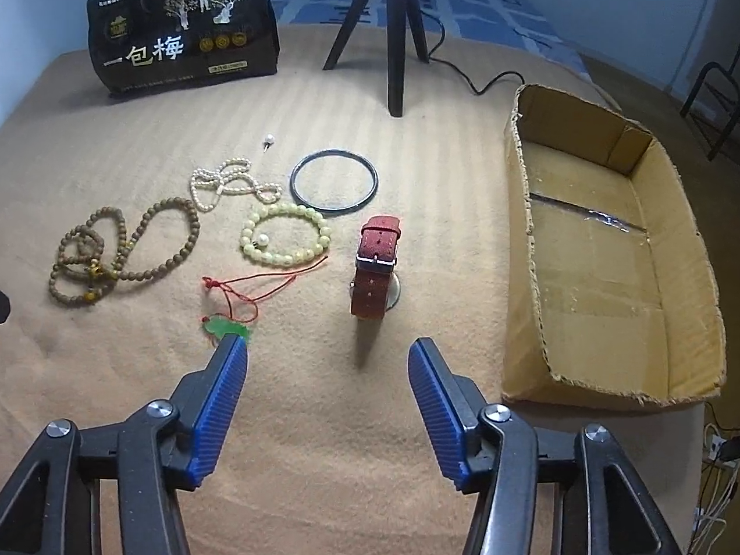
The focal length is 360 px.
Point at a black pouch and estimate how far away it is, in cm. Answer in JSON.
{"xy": [196, 25], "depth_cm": 33.7}
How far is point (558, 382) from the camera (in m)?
0.128
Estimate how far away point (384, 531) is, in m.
0.148
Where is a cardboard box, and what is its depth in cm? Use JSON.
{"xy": [612, 293], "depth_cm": 20.8}
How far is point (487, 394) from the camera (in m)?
0.188
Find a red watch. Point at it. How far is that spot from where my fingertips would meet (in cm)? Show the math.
Where the fingertips would meet: at (326, 345), depth ~ 12.9 cm
Red watch: at (377, 256), depth ~ 18.2 cm
Forward = object depth - fingertip depth = 18.2 - 12.9 = 5.3 cm
Right of the fingertips ~ 2.6 cm
Down from the fingertips ~ -3.2 cm
Total distance = sqrt(forward**2 + right**2 + down**2) = sqrt(5.3**2 + 2.6**2 + (-3.2)**2) = 6.7 cm
